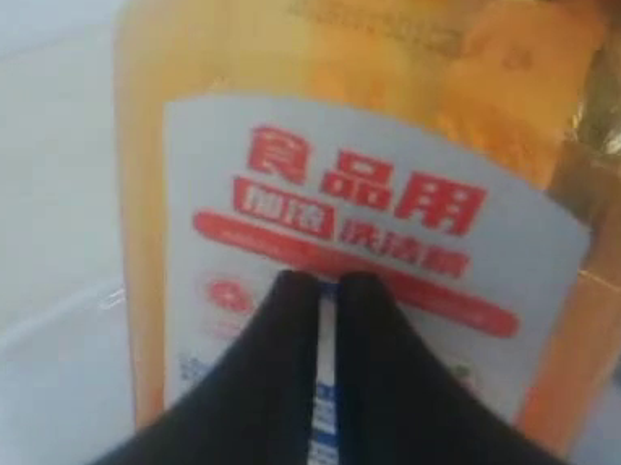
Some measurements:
[request] Depth to the surface at x=2, y=418, please. Reply in plain English.
[reply] Roughly 29.3 centimeters from the viewpoint.
[request] Guess how far the surface at x=427, y=397 is from the lens. Reply in plain English.
[reply] I'd say 9.0 centimeters.
[request] If I'm looking through this camera, how far away is the surface at x=94, y=331? Reply in plain English.
[reply] I'd estimate 32.1 centimeters.
[request] Less than 30 centimeters from the camera: is that where the surface at x=276, y=193 is? Return a boolean.
[reply] True
[request] Guess how far the surface at x=2, y=191 is from the lens. Reply in plain English.
[reply] Maybe 37.6 centimeters.
[request] What's the depth to the surface at x=5, y=420? Reply in plain English.
[reply] It's about 29.3 centimeters away.
